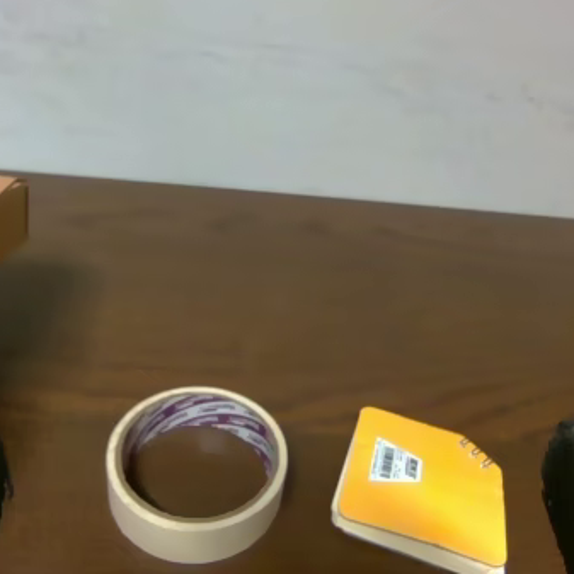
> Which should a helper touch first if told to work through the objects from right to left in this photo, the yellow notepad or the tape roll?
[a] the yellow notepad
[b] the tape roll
[a] the yellow notepad
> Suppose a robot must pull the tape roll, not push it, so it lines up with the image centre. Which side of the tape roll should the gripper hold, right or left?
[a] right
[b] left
[a] right
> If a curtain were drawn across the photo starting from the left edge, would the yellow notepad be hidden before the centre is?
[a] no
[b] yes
[a] no
